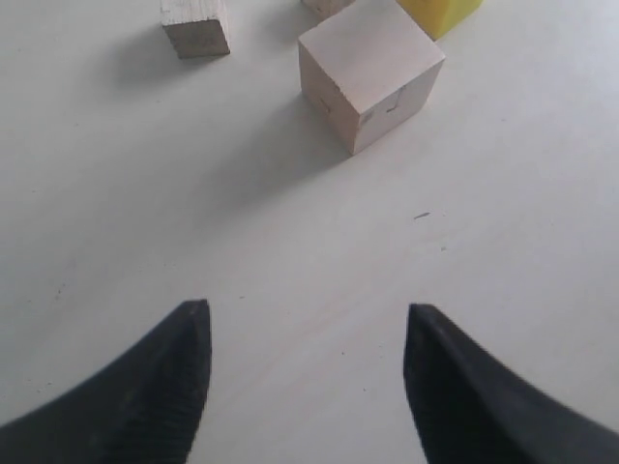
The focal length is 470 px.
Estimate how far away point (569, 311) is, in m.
0.378
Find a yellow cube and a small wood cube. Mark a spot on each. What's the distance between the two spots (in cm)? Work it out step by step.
Yellow cube: pixel (437, 16), depth ~ 42.0 cm
Small wood cube: pixel (370, 65), depth ~ 34.9 cm
Offset across the image ~ 9.3 cm
Depth offset = 42.0 - 34.9 = 7.1 cm
Total distance = sqrt(offset across the image**2 + depth offset**2) = sqrt(9.3**2 + 7.1**2) = 11.7 cm
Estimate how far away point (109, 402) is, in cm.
7.3
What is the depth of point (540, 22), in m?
0.450
